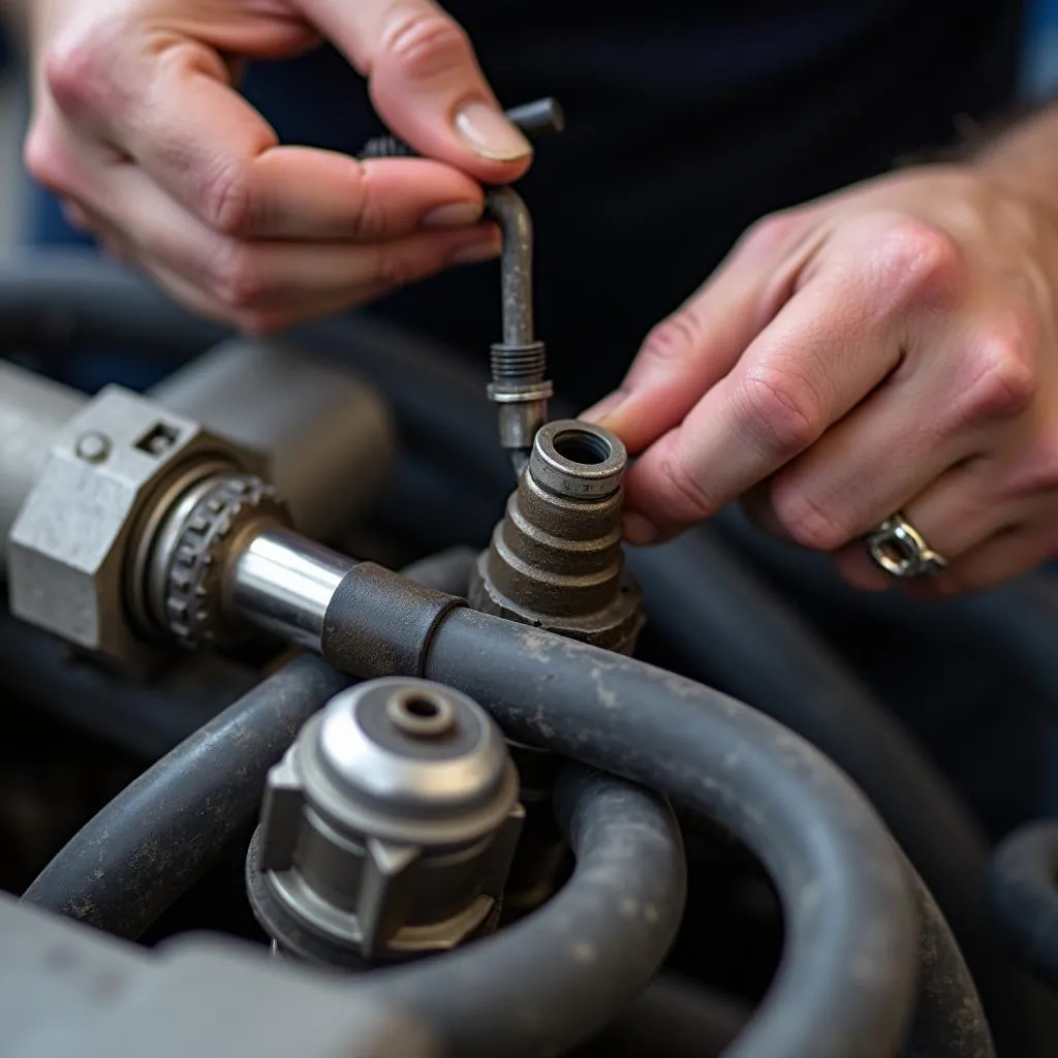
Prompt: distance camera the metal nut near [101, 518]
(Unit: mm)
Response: 426 millimeters

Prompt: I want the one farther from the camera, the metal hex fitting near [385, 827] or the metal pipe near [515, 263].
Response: The metal pipe

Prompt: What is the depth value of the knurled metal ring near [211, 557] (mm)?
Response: 419 millimeters

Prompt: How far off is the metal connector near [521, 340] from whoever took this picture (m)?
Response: 0.448 meters

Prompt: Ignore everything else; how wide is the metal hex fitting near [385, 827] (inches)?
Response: 2.1 inches

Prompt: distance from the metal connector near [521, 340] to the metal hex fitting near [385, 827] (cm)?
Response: 15.7 centimeters

